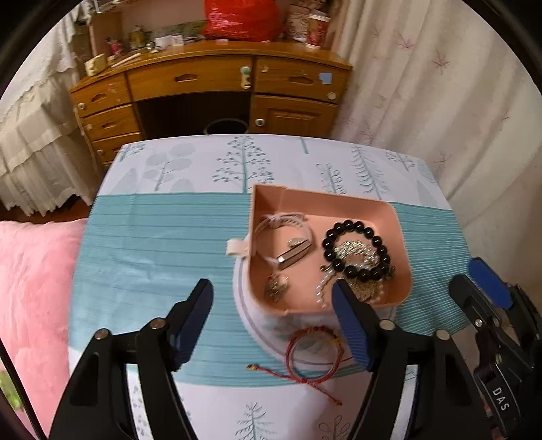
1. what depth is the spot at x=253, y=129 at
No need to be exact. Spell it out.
Seven hundred ninety-four millimetres
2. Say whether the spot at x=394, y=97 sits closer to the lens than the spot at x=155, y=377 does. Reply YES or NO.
NO
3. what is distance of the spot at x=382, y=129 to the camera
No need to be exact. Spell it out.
Four hundred sixty-one millimetres
